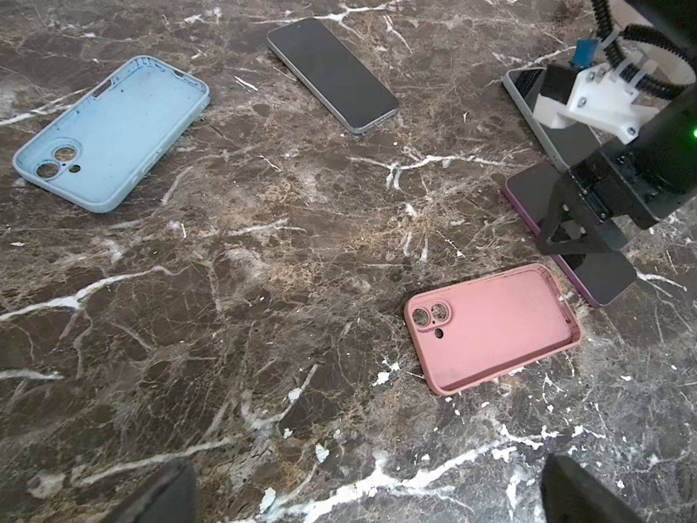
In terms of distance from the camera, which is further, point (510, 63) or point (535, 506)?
point (510, 63)

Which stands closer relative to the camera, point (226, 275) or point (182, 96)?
point (226, 275)

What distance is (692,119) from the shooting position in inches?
8.45

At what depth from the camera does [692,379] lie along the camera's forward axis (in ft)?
0.958

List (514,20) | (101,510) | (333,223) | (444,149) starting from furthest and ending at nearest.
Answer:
(514,20)
(444,149)
(333,223)
(101,510)

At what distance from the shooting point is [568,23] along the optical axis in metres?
0.541

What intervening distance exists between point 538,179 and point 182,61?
37.8cm

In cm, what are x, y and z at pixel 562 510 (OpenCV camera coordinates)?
(5.2, 5.6, 7.9)

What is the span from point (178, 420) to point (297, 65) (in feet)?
1.065

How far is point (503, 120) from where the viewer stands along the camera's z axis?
407 mm

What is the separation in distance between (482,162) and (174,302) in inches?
12.37

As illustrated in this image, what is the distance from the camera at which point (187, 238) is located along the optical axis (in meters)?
0.276

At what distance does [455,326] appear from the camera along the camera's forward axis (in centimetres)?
27.7

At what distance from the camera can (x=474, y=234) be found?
0.324m

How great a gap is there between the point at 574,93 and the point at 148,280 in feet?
1.161

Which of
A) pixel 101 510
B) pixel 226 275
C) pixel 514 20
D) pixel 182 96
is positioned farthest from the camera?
pixel 514 20

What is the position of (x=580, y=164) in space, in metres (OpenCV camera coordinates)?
(0.181, -0.070, 0.265)

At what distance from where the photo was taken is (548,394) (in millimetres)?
265

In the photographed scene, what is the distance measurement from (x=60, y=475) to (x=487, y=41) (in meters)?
0.591

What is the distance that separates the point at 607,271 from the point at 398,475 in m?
0.275

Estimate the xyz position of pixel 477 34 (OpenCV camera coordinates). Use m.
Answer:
(0.176, -0.285, 0.478)

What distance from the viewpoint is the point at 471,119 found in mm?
398
